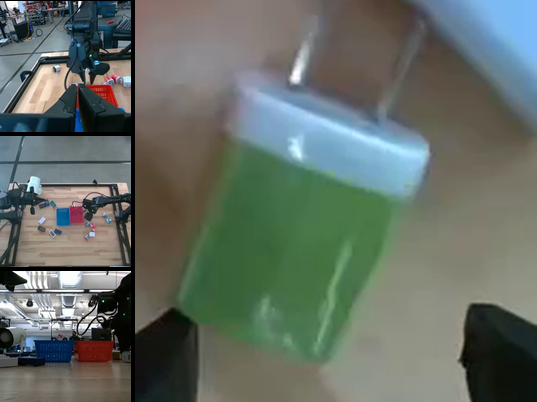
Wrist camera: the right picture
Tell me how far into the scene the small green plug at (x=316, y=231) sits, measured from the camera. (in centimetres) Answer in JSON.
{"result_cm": 11.0}
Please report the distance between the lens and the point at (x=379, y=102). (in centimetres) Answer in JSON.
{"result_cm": 12.2}
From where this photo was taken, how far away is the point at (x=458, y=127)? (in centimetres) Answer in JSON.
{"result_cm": 12.4}
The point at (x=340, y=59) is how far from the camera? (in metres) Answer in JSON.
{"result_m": 0.120}
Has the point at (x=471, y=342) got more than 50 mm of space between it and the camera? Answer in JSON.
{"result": true}
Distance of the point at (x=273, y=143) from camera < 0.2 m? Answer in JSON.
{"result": true}
